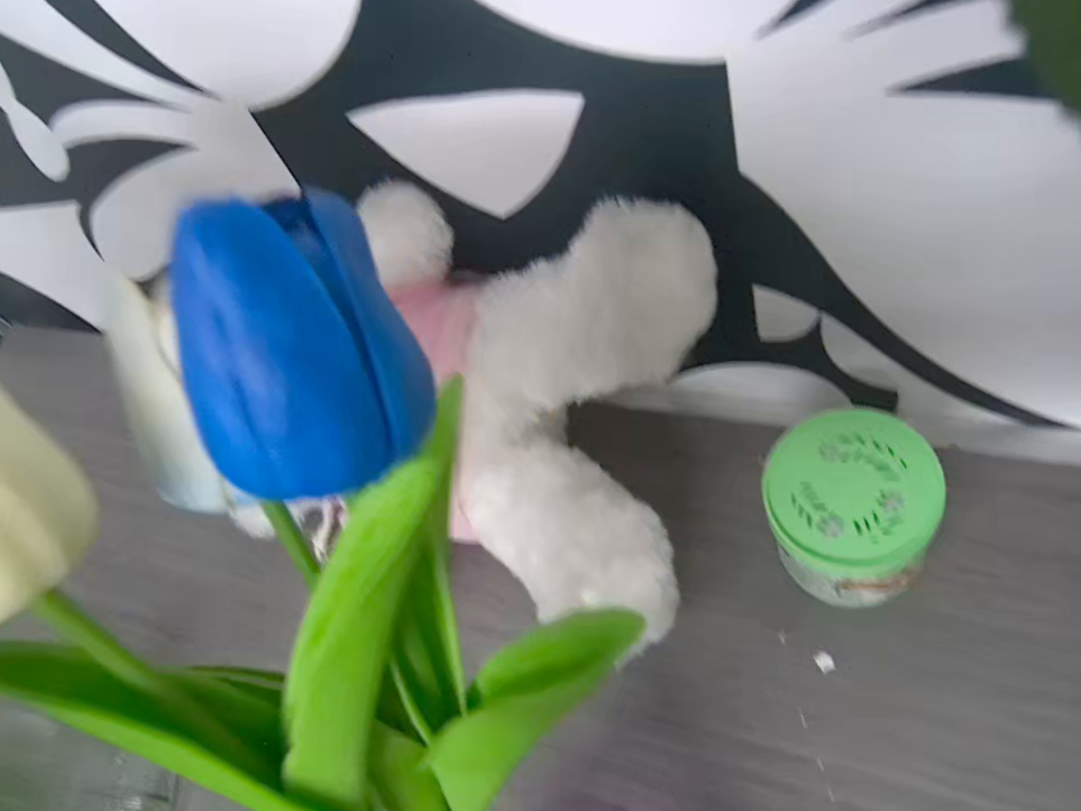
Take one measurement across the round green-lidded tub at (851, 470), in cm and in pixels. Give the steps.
Physical size ~ 6.8 cm
Edge pixels: (773, 534), (944, 477)
Size in pixels = sqrt((944 - 773)**2 + (534 - 477)**2) = 180 px
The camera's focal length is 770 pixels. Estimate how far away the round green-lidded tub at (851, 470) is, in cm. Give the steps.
Distance from the camera = focal length * physical size / size in pixels = 770 * 6.8 / 180 = 29.1 cm
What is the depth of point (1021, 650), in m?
0.311
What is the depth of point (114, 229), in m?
0.530
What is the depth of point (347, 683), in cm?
13.5
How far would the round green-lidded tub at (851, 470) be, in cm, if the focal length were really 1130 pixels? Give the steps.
Distance from the camera = focal length * physical size / size in pixels = 1130 * 6.8 / 180 = 42.7 cm
